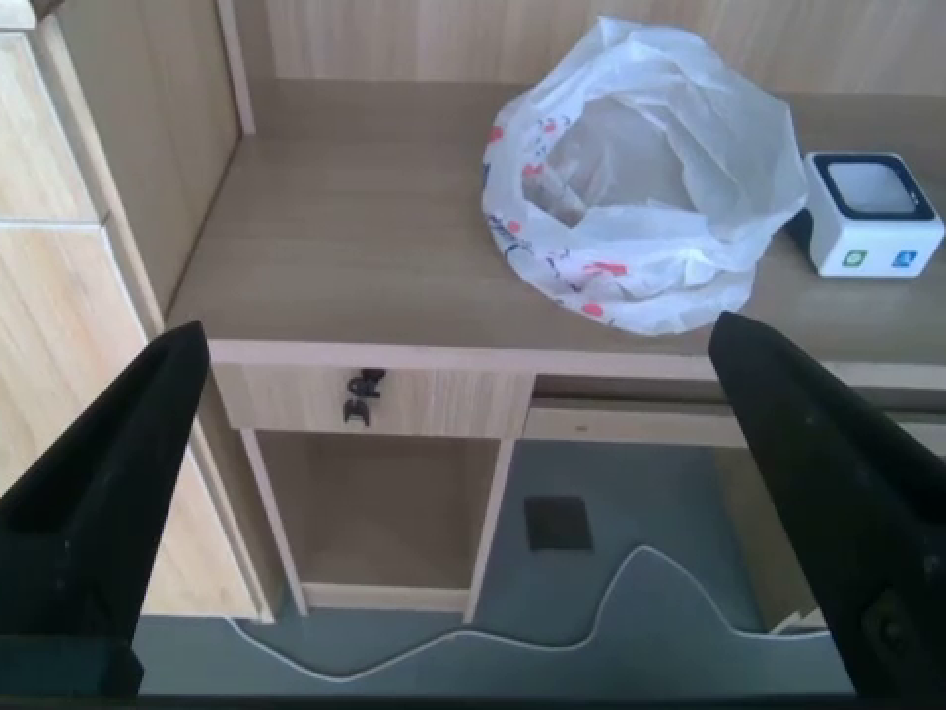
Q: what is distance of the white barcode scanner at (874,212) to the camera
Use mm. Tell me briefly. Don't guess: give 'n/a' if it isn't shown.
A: The white barcode scanner at (874,212) appears at a camera distance of 573 millimetres.
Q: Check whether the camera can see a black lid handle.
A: No
